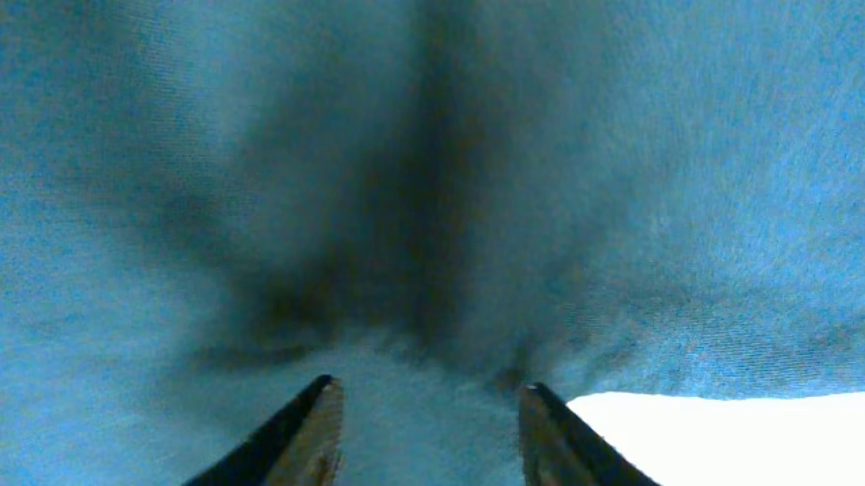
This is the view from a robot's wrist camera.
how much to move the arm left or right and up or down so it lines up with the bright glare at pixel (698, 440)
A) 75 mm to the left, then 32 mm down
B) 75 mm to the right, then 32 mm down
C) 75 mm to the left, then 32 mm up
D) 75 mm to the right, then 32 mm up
B) 75 mm to the right, then 32 mm down
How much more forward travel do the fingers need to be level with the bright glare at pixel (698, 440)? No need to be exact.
15 mm
